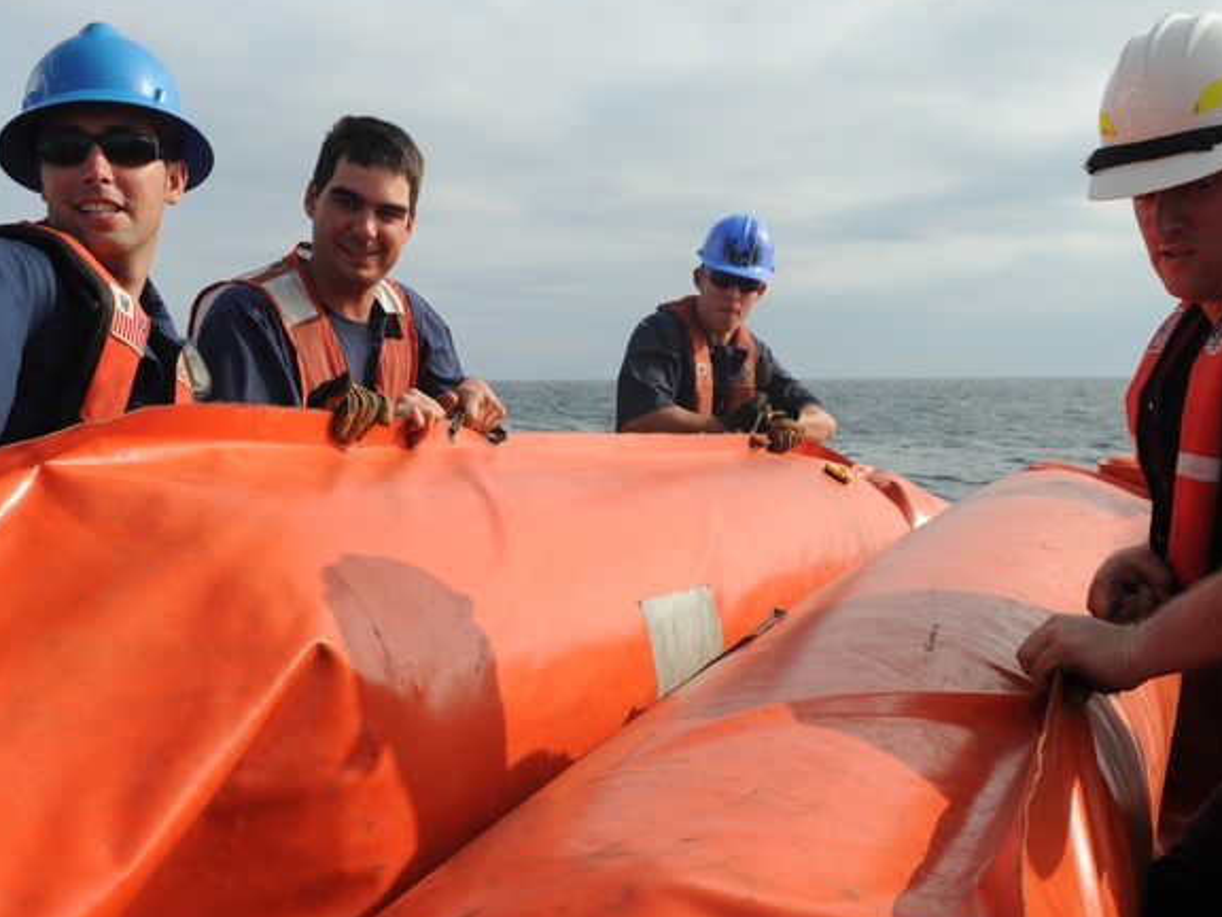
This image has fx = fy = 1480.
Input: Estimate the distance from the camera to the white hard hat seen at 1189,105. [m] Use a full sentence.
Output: The white hard hat seen at 1189,105 lies at roughly 1.56 meters from the camera.
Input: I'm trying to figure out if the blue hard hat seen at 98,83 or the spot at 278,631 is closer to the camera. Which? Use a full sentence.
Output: Out of the blue hard hat seen at 98,83 and the spot at 278,631, closest to the camera is the spot at 278,631.
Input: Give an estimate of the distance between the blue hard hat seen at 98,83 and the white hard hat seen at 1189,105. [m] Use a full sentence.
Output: The white hard hat seen at 1189,105 lies at a distance from the blue hard hat seen at 98,83 of about 1.42 meters.
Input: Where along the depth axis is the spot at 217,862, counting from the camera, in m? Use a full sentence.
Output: The distance between the lens and the spot at 217,862 is 1.34 meters.
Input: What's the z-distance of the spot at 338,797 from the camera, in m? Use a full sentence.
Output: By my estimate, the spot at 338,797 is 1.38 meters from the camera.
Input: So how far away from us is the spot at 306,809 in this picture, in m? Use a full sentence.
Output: The photo places the spot at 306,809 at a depth of 1.37 meters.
